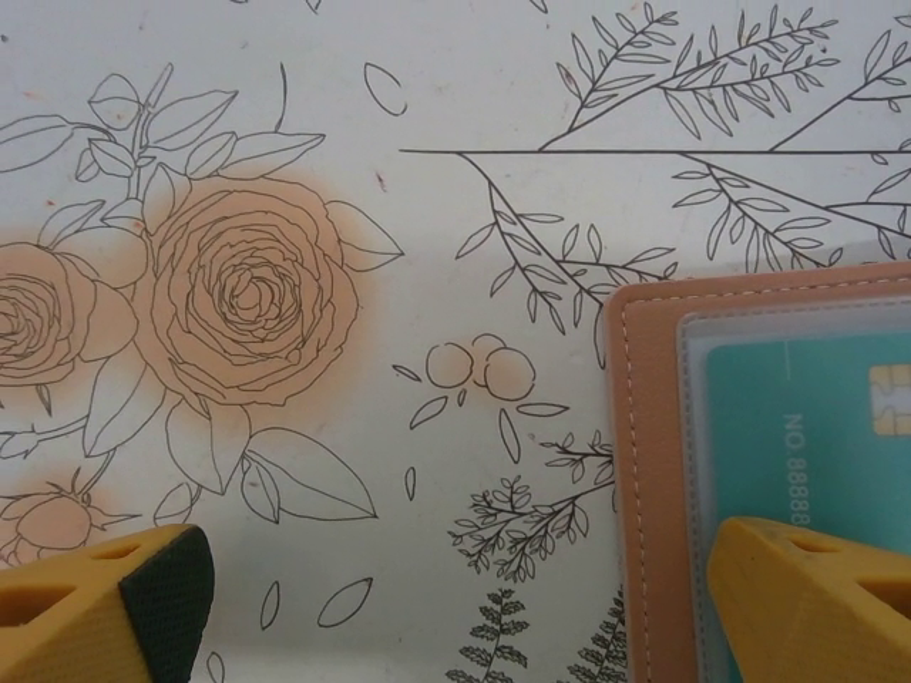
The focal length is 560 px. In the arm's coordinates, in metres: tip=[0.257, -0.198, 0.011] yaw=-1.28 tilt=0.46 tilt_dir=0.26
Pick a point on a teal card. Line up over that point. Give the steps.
Teal card: at (807, 413)
Spot straight below the gripper: (460, 539)
Offset right in the picture ~ 0.058 m
Offset up in the picture ~ 0.022 m
Picture right, in the arm's axes = (cos(yaw), sin(yaw)) = (cos(-1.28), sin(-1.28)) = (0.287, -0.958)
Picture up, in the arm's axes = (-sin(yaw), cos(yaw)) = (0.958, 0.287)
Move = offset right * picture right + offset up * picture up = 0.058 * (0.287, -0.958) + 0.022 * (0.958, 0.287) = (0.038, -0.049) m
Goal = tip + move = (0.257, -0.198) + (0.038, -0.049) = (0.295, -0.247) m
Length of the move = sqrt(0.038**2 + (-0.049)**2) = 0.062 m
Lined up before the move (within 0.02 m)? 0.062 >= 0.02, so no
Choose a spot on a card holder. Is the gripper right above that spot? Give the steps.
Card holder: at (656, 320)
Spot straight below the gripper: (460, 539)
Offset right in the picture ~ 0.034 m
Offset up in the picture ~ 0.038 m
Picture right, in the arm's axes = (cos(yaw), sin(yaw)) = (cos(-1.28), sin(-1.28)) = (0.287, -0.958)
Picture up, in the arm's axes = (-sin(yaw), cos(yaw)) = (0.958, 0.287)
Move = offset right * picture right + offset up * picture up = 0.034 * (0.287, -0.958) + 0.038 * (0.958, 0.287) = (0.046, -0.022) m
Goal = tip + move = (0.257, -0.198) + (0.046, -0.022) = (0.303, -0.220) m
Length of the move = sqrt(0.046**2 + (-0.022)**2) = 0.051 m
Lined up (within 0.02 m)? 0.051 >= 0.02, so no
